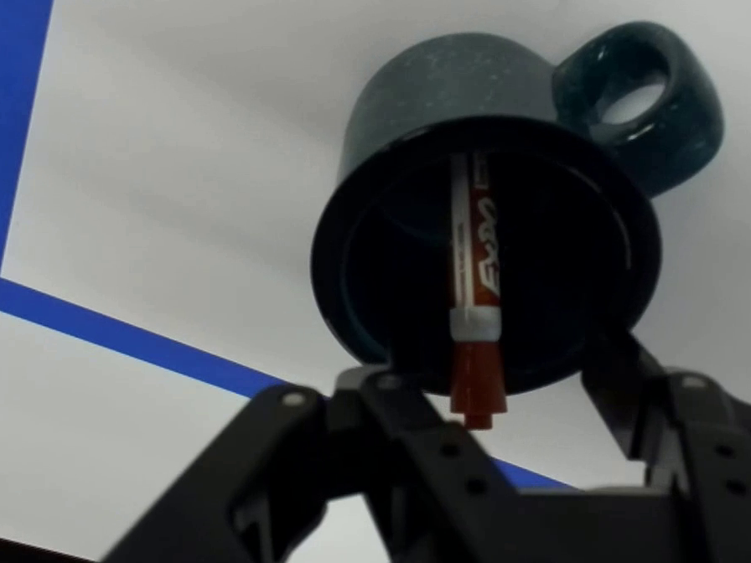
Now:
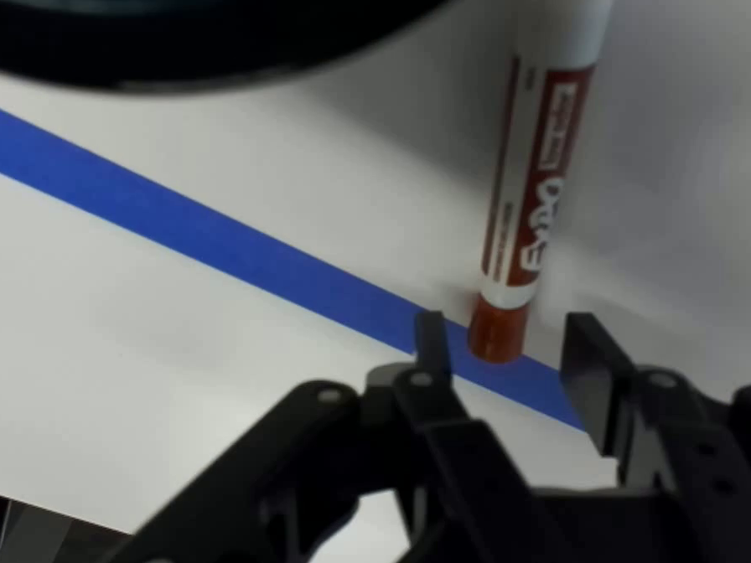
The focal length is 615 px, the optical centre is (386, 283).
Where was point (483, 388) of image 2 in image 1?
hidden
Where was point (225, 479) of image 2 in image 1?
on the gripper
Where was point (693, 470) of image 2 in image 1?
on the gripper
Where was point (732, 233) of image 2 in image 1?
hidden
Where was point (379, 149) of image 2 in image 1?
hidden
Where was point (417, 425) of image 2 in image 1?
on the gripper
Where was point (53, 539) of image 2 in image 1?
out of view
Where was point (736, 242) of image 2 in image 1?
hidden
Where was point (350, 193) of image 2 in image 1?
hidden
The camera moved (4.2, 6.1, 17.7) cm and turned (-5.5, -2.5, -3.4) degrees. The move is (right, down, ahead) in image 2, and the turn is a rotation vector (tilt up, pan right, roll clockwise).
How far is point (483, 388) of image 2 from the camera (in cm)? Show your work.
In image 1: hidden, so can't triangulate
Depth ~ 23.2 cm
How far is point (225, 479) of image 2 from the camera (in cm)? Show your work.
In image 1: it moves with the camera, so can't triangulate
Depth ~ 9.6 cm
